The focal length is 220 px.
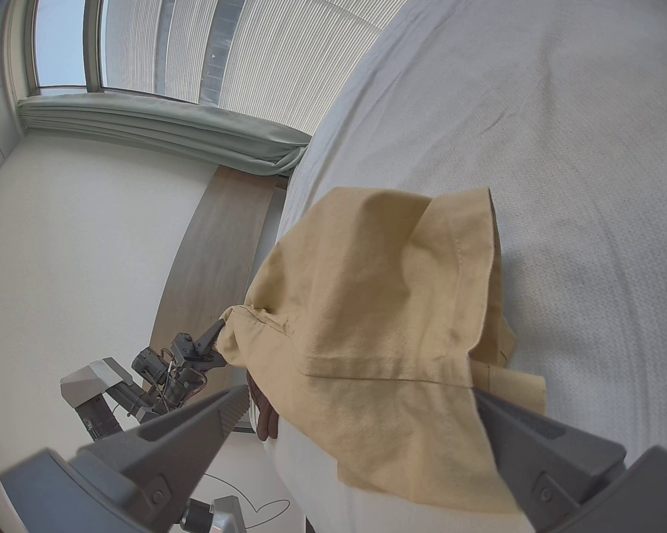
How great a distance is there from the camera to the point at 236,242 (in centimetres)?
113.5

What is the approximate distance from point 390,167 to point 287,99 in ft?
3.875

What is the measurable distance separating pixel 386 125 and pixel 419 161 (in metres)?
0.150

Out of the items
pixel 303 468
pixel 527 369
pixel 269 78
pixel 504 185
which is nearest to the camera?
pixel 527 369

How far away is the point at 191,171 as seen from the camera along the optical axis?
121.9 centimetres

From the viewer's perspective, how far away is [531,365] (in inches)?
3.29

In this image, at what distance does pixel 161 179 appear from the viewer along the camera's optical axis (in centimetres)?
111.6

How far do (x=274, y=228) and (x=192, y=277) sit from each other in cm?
52.5

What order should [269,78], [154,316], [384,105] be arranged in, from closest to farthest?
1. [384,105]
2. [154,316]
3. [269,78]

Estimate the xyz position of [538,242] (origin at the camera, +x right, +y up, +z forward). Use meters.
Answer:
(0.118, 0.016, 0.096)

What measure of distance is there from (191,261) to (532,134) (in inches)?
48.58

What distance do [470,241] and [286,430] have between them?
496 millimetres

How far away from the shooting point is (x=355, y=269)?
115mm

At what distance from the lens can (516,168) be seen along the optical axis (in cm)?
11.5

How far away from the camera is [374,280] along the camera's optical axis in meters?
0.116

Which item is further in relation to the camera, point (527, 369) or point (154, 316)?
point (154, 316)

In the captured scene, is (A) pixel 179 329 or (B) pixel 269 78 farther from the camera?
(B) pixel 269 78

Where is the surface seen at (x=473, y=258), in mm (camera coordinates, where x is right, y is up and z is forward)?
(64, 4, 90)

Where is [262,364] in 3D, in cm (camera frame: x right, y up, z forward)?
(-7.8, -10.5, 22.0)

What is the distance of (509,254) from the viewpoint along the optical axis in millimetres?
113

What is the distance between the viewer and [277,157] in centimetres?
125.1

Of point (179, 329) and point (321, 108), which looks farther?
point (321, 108)

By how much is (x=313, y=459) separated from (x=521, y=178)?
1.358 ft
